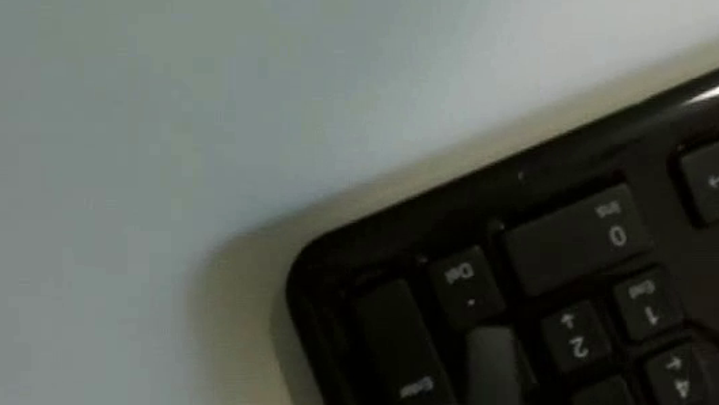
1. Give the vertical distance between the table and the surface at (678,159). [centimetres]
1.6 centimeters
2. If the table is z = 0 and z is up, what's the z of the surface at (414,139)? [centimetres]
0.0 centimeters
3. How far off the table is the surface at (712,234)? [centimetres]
1.6 centimeters
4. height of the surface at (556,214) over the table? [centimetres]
1.8 centimeters
